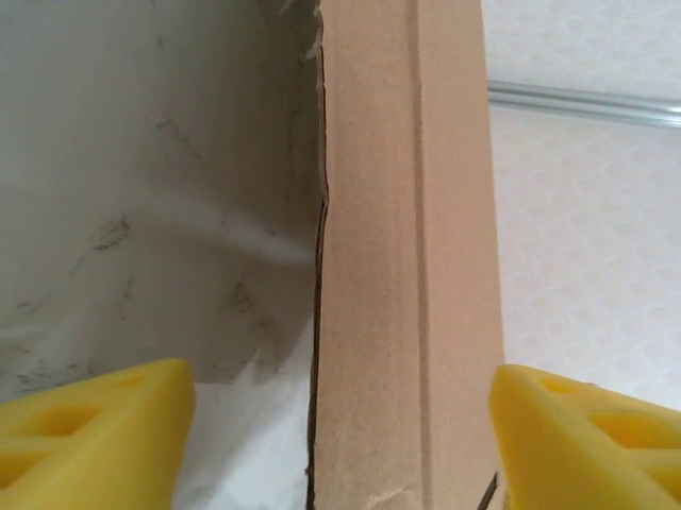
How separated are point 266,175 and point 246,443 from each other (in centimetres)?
16.2

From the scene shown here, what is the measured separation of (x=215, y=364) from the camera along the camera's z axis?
0.628 ft

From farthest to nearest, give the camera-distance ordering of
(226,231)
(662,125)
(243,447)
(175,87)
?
1. (662,125)
2. (243,447)
3. (226,231)
4. (175,87)

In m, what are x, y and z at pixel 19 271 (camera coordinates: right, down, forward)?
(-0.072, 0.004, 0.093)

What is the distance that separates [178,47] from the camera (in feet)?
0.409

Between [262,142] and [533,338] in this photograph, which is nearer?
[262,142]

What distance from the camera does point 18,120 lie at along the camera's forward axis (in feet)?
0.282

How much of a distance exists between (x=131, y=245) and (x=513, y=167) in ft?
2.553

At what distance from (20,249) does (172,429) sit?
0.053 meters

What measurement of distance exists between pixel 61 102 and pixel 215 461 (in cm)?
18.7

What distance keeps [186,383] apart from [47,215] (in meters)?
0.051

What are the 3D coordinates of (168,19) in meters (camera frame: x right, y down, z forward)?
(-0.049, -0.067, 0.119)

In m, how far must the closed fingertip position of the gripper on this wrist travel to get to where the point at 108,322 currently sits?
0.075

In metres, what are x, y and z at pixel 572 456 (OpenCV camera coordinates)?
(0.036, 0.031, 0.063)

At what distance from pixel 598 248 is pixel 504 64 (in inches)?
14.27

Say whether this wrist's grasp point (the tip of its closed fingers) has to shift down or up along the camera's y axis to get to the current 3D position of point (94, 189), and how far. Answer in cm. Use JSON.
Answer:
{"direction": "up", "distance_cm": 4.6}

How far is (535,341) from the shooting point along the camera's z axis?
725mm

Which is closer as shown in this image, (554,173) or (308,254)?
(308,254)

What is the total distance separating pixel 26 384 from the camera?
0.100 metres

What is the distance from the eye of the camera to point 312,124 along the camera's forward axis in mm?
238

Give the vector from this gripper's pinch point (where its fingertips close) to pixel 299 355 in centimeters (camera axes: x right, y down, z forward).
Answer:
(-3.1, 4.8, 21.9)

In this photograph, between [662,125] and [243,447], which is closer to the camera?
[243,447]

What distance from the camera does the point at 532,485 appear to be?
7.6cm

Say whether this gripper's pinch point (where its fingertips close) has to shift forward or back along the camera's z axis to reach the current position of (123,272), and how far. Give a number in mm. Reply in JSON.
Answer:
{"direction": "forward", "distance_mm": 29}

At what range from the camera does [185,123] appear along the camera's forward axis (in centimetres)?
13.6

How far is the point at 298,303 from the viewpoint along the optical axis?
0.945 ft

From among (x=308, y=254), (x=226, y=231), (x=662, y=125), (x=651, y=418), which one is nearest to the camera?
(x=651, y=418)
